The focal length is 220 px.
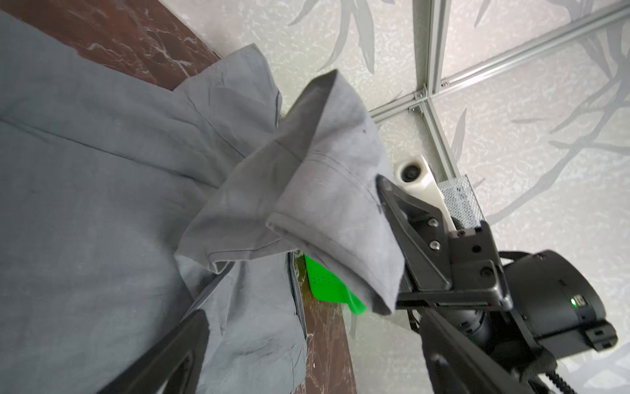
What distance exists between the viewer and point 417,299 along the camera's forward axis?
161mm

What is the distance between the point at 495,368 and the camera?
0.062 m

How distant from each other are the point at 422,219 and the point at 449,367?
0.395 ft

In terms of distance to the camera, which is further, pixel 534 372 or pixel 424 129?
pixel 424 129

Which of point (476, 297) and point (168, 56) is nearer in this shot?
point (476, 297)

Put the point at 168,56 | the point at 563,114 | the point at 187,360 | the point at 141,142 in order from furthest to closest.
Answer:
1. the point at 563,114
2. the point at 168,56
3. the point at 141,142
4. the point at 187,360

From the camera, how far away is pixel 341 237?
0.121 metres

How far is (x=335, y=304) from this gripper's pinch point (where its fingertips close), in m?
0.522

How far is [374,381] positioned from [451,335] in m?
0.676

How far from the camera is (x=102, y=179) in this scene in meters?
0.193

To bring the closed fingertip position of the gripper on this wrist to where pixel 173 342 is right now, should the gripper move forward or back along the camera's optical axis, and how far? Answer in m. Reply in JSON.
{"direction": "back", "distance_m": 0.020}

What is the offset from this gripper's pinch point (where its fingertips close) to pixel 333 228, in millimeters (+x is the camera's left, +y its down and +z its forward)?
(-12, -34, 28)

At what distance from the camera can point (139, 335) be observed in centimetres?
18.5

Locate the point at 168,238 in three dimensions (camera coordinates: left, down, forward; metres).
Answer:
(0.152, 0.041, 0.231)

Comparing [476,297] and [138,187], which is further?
[138,187]

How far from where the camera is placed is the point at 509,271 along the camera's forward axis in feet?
0.636

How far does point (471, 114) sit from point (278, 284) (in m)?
0.647

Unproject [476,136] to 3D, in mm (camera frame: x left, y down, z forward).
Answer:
(-435, -150, 591)

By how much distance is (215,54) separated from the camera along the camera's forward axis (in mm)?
389

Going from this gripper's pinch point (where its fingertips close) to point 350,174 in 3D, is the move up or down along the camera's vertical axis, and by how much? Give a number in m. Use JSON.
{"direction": "up", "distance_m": 0.064}

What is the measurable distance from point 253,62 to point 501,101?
24.83 inches

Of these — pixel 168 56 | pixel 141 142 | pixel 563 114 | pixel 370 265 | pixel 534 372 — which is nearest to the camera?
pixel 370 265

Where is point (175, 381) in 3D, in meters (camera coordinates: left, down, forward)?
(0.049, 0.061, 0.078)

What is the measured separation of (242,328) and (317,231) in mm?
220

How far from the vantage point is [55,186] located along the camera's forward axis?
166 mm

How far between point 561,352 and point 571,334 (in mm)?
19

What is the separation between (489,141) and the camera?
0.576m
